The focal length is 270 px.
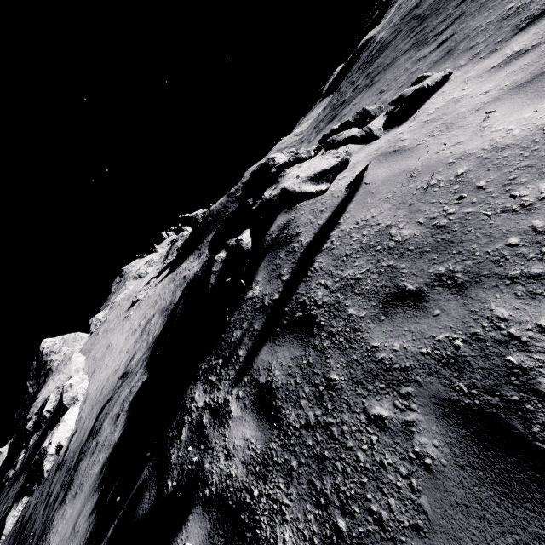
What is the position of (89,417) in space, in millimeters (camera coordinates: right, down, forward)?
(-12317, 9790, 18375)

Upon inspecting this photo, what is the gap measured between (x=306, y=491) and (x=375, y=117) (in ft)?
26.7

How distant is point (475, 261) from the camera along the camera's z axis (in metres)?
2.36

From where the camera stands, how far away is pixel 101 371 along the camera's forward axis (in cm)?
2494

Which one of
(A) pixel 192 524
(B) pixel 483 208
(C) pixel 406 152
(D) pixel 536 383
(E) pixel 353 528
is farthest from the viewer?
(C) pixel 406 152

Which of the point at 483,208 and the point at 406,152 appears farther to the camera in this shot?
the point at 406,152

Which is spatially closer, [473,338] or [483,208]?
[473,338]

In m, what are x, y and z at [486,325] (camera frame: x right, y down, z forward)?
(1.61, 0.40, 2.04)

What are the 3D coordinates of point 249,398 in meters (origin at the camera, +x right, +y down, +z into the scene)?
(-0.30, 1.66, 3.60)

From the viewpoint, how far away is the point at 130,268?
59094mm

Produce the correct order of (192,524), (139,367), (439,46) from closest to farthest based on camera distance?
(192,524) → (439,46) → (139,367)

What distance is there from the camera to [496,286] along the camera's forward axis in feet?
6.99

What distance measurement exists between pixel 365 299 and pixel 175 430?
3.47 metres

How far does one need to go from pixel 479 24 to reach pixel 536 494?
321 inches

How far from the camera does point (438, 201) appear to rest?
9.79 feet

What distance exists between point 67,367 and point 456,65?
42.8m

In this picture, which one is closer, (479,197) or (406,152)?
(479,197)

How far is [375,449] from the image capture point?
2166 mm

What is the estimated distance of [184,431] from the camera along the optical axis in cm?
402

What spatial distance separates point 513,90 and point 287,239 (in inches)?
144

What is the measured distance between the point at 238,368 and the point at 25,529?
21.1 metres

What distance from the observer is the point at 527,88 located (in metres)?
3.13

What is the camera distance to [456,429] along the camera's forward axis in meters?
1.86
